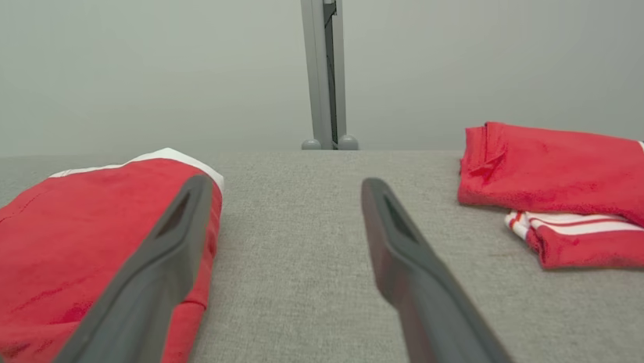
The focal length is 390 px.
Based on this photo, what's the distance between point 622,4 and point 237,268, in centimeters? Just the number. -> 67.0
Point to a red garment, then give the depth in centimeters. If something is missing from the image, reply "n/a". -> 51,264, 20.5 cm
